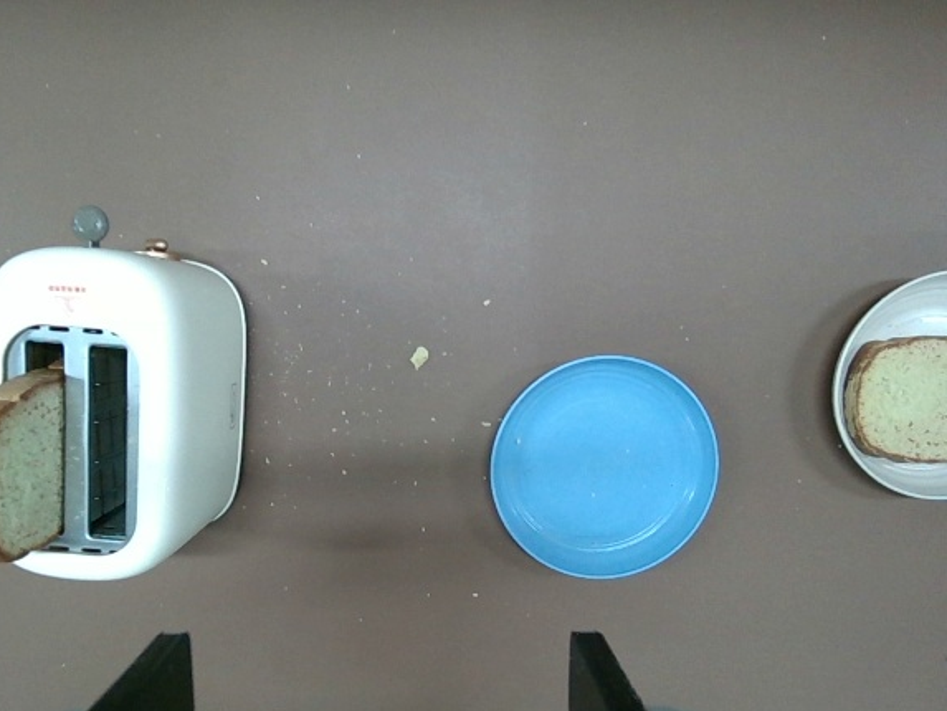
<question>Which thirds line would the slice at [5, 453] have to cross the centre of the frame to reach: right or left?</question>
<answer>right</answer>
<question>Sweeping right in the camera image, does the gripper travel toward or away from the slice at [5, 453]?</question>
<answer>away from</answer>
